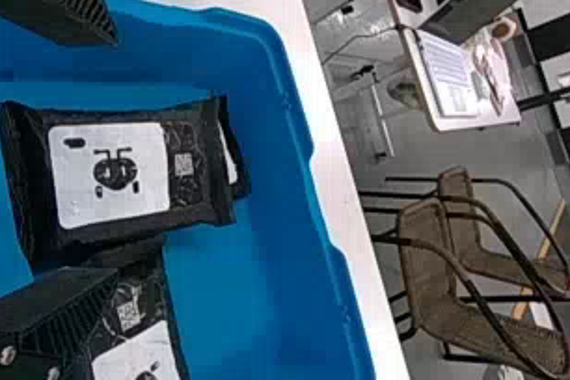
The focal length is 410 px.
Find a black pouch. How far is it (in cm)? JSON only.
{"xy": [118, 176], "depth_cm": 23.5}
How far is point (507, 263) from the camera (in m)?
1.61
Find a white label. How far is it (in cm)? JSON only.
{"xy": [92, 203], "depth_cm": 22.4}
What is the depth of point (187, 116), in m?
0.28
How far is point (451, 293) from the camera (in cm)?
152.7
